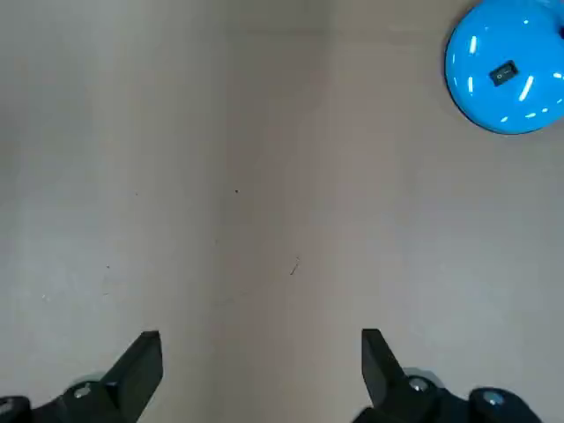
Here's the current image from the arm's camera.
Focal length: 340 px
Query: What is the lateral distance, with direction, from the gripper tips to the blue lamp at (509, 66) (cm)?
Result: 21.4 cm right.
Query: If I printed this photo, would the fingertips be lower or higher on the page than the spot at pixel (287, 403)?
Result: Higher.
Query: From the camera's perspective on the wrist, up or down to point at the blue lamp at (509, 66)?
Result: Up.
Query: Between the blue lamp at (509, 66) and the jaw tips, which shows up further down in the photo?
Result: The jaw tips.
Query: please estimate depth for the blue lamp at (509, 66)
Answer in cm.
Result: 30.7 cm.
